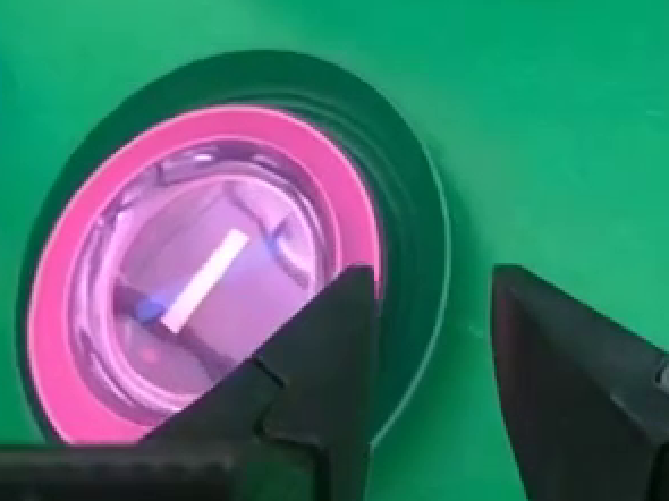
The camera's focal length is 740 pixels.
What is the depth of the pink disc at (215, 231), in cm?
37.4
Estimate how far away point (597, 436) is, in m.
0.070
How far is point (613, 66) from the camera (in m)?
0.375
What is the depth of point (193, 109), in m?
0.409
